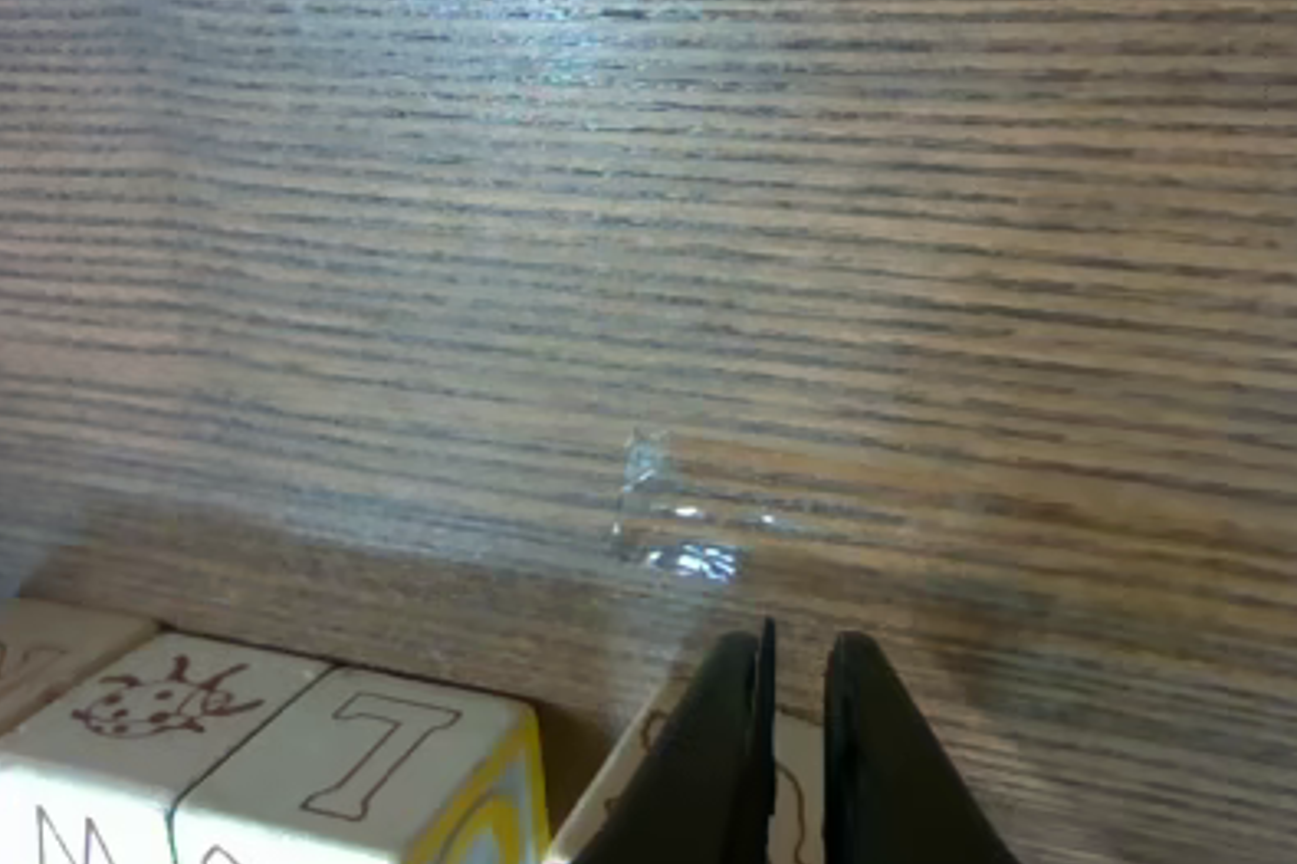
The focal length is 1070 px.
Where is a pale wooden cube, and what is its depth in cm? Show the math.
Location: (382, 790)
Opposite edges: (211, 778), (540, 778)
Size in pixels = 540 − 211 = 329 px
Actual size ≈ 3.7 cm
Depth = focal length × actual size ÷ size in pixels = 1070 × 3.7 ÷ 329 = 12.0 cm
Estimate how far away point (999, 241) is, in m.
0.103
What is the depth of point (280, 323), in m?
0.131
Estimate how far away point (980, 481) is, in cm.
11.0
